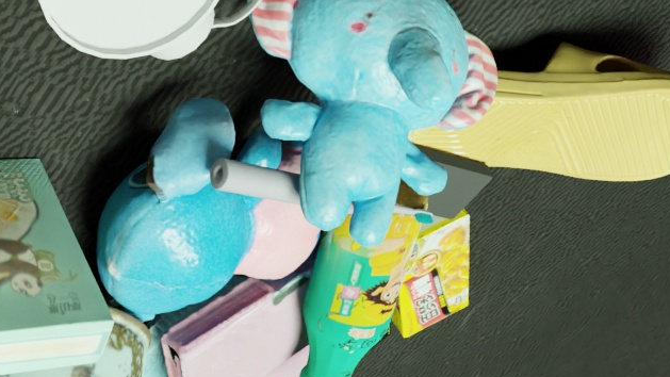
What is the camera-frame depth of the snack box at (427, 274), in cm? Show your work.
Opposite edges: (462, 211), (431, 325)
Physical size parallel to the image plane ≈ 11.1 cm
Apparent size = sqrt((462 - 431)^2 + (325 - 211)^2) = 118 px
Focal length ≈ 980 px
Distance = focal length * physical size / apparent size = 980 * 11.1 / 118 = 92.2 cm
